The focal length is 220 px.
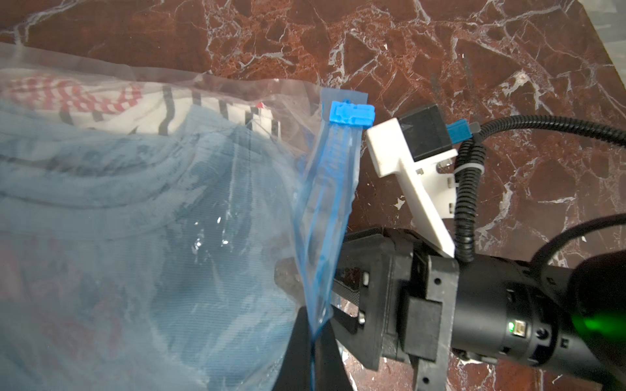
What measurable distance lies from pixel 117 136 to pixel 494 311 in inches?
10.99

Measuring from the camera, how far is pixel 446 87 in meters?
0.255

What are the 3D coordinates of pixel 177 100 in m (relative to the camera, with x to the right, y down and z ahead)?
(-0.114, -0.074, 0.186)

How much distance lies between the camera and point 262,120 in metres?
0.192

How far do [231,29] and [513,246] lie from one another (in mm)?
366

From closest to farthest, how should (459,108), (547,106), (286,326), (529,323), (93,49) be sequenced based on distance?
(529,323) < (286,326) < (93,49) < (459,108) < (547,106)

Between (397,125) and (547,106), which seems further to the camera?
(547,106)

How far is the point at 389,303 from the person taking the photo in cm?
11.7

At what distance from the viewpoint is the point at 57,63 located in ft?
0.594

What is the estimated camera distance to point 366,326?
0.399 feet

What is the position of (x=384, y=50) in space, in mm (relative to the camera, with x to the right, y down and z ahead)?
(82, -151, 246)

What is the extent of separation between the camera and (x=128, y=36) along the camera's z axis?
19.5 centimetres

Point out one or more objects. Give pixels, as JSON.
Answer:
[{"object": "blue zip strip", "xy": [325, 220]}, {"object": "blue slider clip", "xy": [352, 115]}]

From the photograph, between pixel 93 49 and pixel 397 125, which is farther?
pixel 93 49

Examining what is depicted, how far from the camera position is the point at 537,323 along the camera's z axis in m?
0.114

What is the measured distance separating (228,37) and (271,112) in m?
0.088

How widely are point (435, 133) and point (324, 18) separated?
7.38 inches

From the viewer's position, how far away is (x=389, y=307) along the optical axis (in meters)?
0.117
